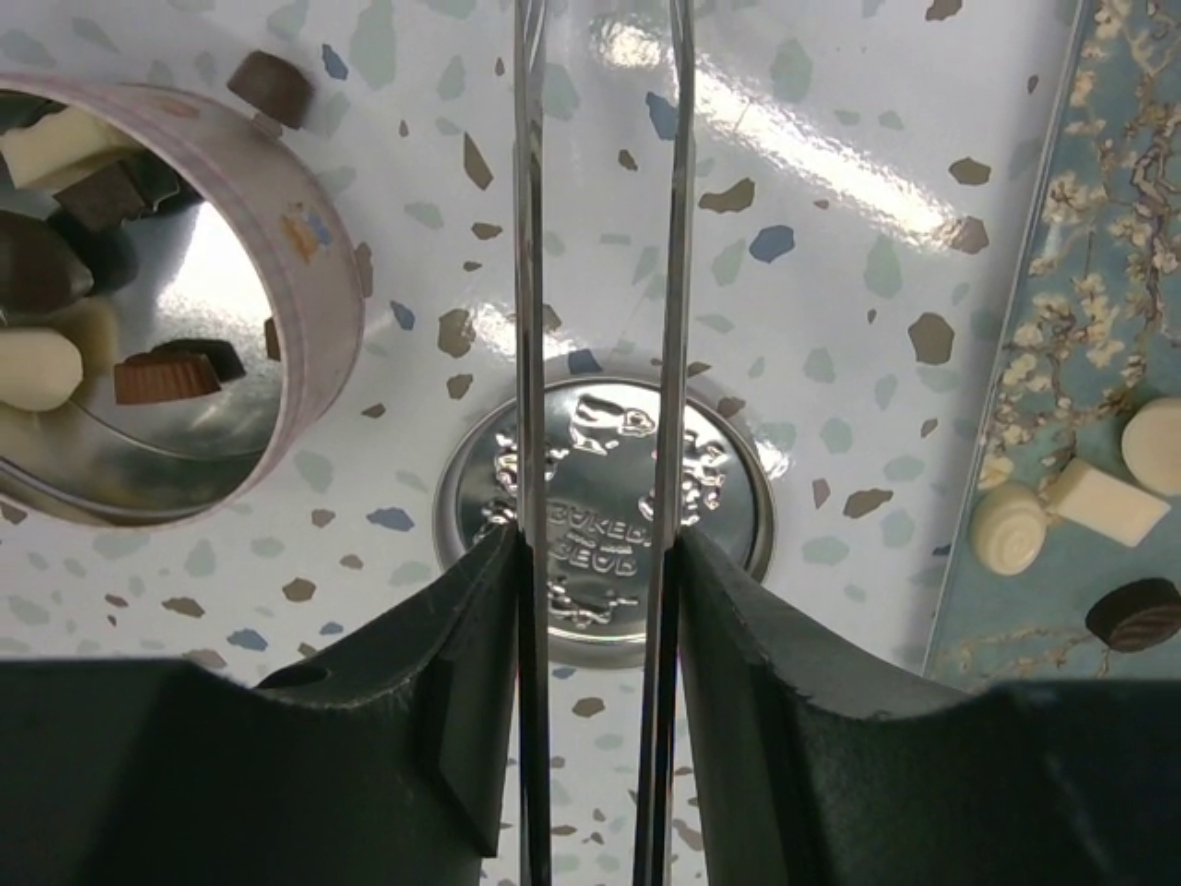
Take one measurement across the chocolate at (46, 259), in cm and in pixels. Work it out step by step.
Physical size ≈ 3.0 cm
Edges: (46, 222), (46, 314)
Size in pixels = 314 − 222 = 92 px
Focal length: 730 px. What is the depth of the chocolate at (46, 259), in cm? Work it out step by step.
Distance from the camera = focal length × physical size / size in pixels = 730 × 3.0 / 92 = 23.8 cm
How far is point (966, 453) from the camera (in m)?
0.286
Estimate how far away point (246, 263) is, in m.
0.258
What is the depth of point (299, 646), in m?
0.340
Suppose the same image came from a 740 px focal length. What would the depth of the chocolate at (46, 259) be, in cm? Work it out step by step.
Distance from the camera = focal length × physical size / size in pixels = 740 × 3.0 / 92 = 24.1 cm
